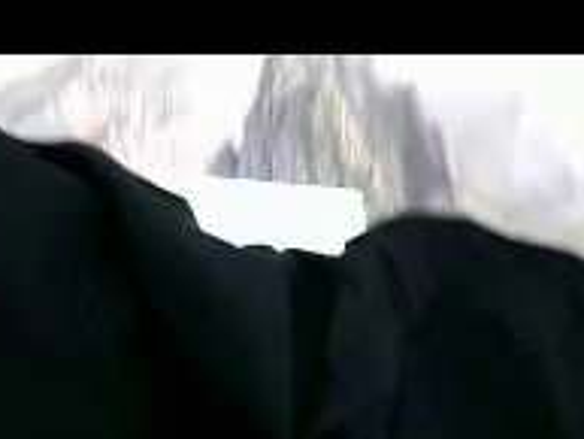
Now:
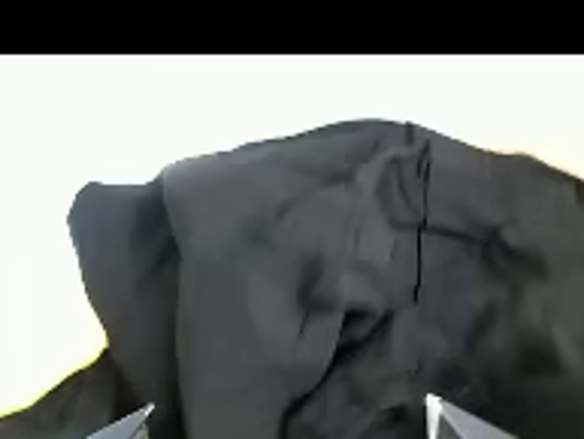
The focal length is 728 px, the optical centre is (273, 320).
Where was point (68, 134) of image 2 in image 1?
out of view
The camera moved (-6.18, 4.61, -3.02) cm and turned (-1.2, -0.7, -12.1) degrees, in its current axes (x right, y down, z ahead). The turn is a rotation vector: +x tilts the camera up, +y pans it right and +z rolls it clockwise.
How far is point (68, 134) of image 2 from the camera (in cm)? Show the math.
In image 1: out of view, so can't triangulate
Estimated depth: about 41.6 cm
